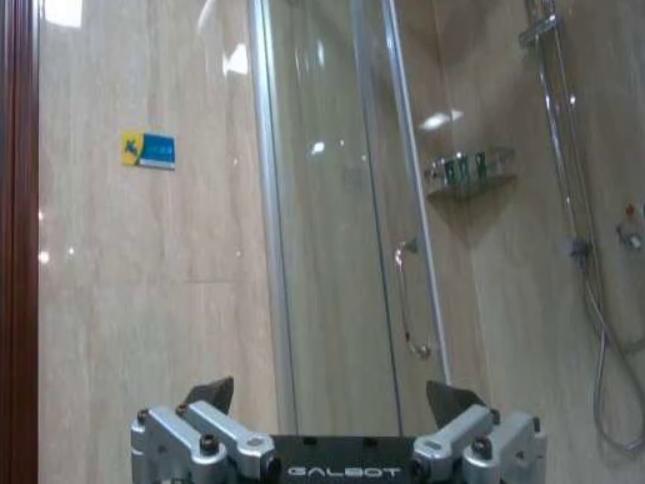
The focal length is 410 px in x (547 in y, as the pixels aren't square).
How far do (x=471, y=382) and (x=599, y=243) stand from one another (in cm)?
51.7

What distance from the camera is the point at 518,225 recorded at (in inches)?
57.50

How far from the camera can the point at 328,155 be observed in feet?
3.11

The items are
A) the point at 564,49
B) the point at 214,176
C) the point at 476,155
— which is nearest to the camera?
the point at 214,176

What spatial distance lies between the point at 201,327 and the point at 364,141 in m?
0.50

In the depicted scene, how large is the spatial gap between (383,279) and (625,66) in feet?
3.26

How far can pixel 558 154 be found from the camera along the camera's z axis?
1345mm

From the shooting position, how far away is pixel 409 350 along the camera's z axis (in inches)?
27.48

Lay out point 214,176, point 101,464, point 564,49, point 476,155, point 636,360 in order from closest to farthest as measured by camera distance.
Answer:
point 101,464
point 214,176
point 636,360
point 564,49
point 476,155

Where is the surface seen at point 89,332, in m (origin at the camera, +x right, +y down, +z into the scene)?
(-0.484, 0.140, 0.818)

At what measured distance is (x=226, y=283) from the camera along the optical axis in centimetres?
100.0

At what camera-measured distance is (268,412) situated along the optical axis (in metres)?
0.99

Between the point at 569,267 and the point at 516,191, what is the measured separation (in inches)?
10.73

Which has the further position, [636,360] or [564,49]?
[564,49]

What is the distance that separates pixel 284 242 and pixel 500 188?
90.1 centimetres

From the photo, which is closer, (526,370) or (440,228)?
(526,370)

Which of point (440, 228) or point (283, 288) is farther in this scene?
point (440, 228)

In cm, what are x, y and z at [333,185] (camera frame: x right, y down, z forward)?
(2.4, -9.7, 92.8)

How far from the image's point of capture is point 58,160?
0.84 m

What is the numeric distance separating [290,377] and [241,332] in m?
0.15

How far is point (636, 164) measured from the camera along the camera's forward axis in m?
1.17

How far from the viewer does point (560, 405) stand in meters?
1.29

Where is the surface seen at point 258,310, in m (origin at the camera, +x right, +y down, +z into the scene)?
(-0.165, 0.132, 1.032)
